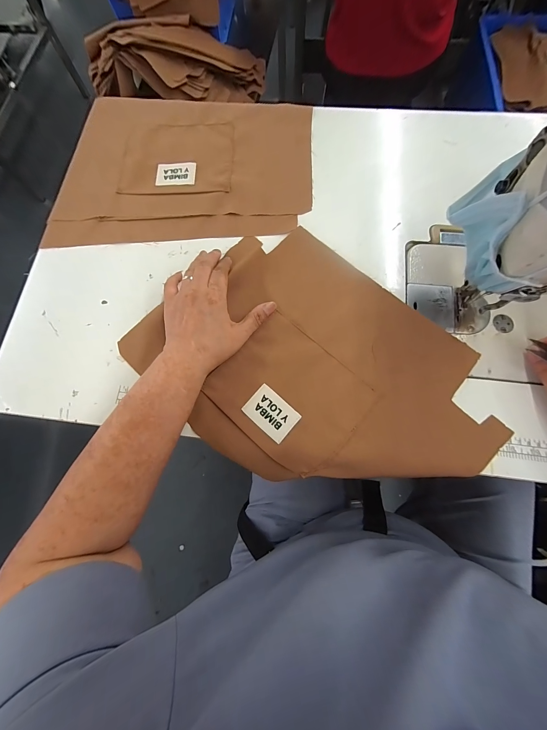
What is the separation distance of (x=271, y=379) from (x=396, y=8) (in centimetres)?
95.0

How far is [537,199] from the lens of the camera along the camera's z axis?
182mm

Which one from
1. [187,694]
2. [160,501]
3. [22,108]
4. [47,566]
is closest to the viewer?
[187,694]

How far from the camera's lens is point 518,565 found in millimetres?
401

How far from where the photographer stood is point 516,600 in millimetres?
209

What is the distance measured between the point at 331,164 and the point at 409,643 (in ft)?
1.758

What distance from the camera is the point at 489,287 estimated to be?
246mm

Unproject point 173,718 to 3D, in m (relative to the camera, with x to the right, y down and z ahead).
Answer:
(-0.057, 0.201, 0.148)

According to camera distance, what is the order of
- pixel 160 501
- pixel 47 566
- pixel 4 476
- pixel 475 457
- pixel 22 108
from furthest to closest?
pixel 22 108 → pixel 4 476 → pixel 160 501 → pixel 475 457 → pixel 47 566

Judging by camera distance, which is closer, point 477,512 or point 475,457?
point 475,457

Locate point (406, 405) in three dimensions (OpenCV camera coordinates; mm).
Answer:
(154, 47, 302)

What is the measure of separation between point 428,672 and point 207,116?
669 millimetres

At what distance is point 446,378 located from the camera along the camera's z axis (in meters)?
0.306

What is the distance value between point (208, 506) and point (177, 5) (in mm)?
1575

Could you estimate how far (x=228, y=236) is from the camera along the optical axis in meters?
0.367

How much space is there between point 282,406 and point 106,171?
1.440 feet

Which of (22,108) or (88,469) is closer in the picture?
(88,469)

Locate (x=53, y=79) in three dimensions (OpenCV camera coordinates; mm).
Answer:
(-1197, -1551, 1414)

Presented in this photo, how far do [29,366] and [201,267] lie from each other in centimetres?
25.0

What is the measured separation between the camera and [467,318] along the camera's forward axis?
12.74 inches

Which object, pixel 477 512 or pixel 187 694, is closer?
pixel 187 694

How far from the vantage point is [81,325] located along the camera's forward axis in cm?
34.2

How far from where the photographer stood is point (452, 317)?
0.325 m
